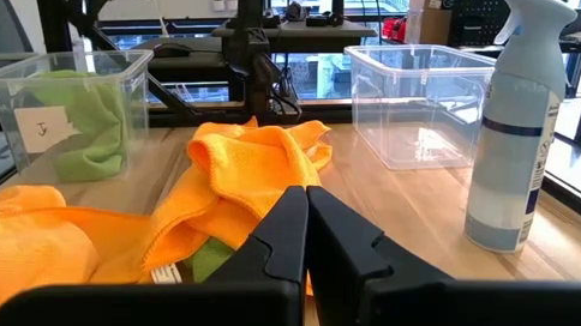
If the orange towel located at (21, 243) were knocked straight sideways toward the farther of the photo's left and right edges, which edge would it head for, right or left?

Right

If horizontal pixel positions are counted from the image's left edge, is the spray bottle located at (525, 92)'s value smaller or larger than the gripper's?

Larger

